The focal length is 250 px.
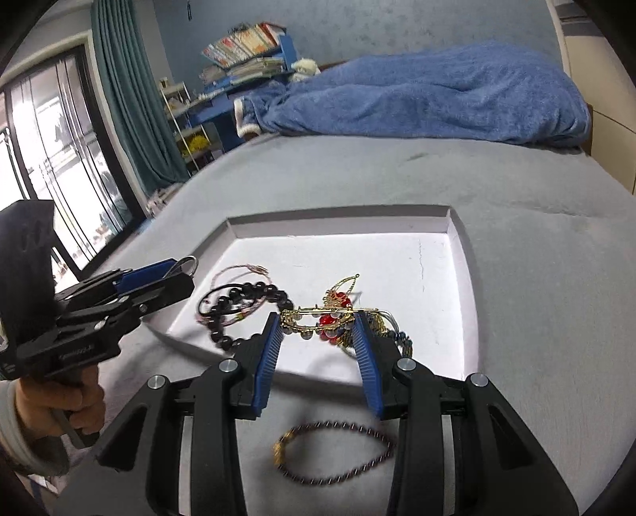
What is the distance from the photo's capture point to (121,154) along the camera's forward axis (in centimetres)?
138.1

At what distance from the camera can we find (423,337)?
0.539 feet

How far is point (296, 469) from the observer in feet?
0.366

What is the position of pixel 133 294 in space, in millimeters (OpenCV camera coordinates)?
(-112, 21, 120)

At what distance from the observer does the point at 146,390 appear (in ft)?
0.191

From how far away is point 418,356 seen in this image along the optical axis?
0.506 ft

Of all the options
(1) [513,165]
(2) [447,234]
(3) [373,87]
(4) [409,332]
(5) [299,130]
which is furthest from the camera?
(5) [299,130]

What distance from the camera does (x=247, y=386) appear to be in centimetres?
7.1

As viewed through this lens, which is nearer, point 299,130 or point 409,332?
point 409,332

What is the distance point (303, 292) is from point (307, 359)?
72 millimetres

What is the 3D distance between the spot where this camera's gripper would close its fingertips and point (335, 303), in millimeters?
73

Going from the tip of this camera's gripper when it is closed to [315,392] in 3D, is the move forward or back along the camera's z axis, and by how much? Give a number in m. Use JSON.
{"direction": "forward", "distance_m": 0.022}

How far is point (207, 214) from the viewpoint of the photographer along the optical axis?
46.5 cm

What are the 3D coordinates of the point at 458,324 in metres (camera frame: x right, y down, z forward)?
(0.113, 0.050, 0.163)

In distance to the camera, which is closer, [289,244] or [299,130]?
[289,244]

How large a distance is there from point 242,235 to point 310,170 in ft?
0.861

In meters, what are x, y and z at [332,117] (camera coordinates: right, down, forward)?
(0.066, -0.525, 0.786)

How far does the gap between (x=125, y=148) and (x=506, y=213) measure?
7.341 ft

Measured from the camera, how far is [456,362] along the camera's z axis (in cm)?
14.0

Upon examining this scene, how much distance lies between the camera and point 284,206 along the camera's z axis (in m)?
0.399

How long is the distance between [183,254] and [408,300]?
341 millimetres

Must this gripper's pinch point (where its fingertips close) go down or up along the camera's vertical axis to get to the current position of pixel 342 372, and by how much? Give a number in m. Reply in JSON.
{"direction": "down", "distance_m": 0.044}

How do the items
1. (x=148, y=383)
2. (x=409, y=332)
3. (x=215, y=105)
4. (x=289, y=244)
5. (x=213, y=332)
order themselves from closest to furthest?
(x=148, y=383) → (x=409, y=332) → (x=213, y=332) → (x=289, y=244) → (x=215, y=105)

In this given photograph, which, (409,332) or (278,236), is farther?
(278,236)

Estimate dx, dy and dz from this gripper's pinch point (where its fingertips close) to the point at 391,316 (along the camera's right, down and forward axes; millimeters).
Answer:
(60, 9, 57)

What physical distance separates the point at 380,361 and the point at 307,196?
36.0cm

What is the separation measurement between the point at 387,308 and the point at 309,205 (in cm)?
23.5
